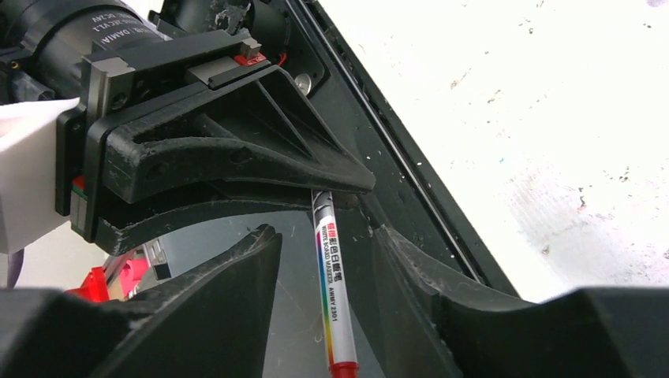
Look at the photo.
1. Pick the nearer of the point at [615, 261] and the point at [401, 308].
The point at [401, 308].
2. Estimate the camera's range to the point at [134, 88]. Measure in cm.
10.8 centimetres.
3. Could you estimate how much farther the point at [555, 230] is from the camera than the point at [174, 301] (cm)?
19.2 centimetres.
